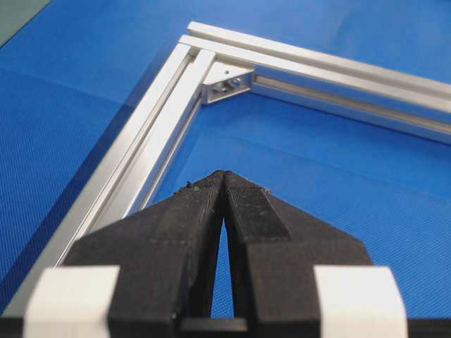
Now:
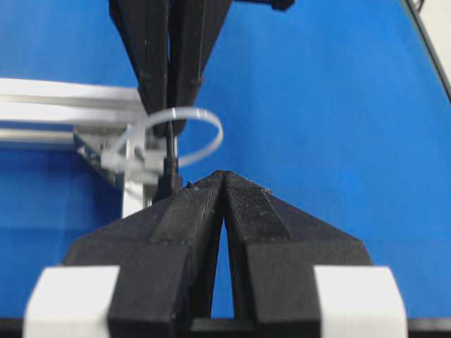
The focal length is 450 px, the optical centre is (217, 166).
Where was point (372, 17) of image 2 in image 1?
out of view
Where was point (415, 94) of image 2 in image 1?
out of view
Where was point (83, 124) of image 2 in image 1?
out of view
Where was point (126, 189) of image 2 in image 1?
out of view
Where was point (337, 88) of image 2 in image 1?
out of view
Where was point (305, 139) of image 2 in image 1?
out of view
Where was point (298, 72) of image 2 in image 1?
out of view
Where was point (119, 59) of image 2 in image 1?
out of view
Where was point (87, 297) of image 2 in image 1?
on the gripper
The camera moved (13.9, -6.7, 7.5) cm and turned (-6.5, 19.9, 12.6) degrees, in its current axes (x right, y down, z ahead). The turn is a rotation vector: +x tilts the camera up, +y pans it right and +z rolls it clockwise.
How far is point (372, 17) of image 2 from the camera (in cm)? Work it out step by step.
Match in image 1: out of view, so can't triangulate
Depth ~ 43.2 cm
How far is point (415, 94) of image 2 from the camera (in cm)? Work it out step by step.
Match in image 1: out of view, so can't triangulate
Depth ~ 37.1 cm
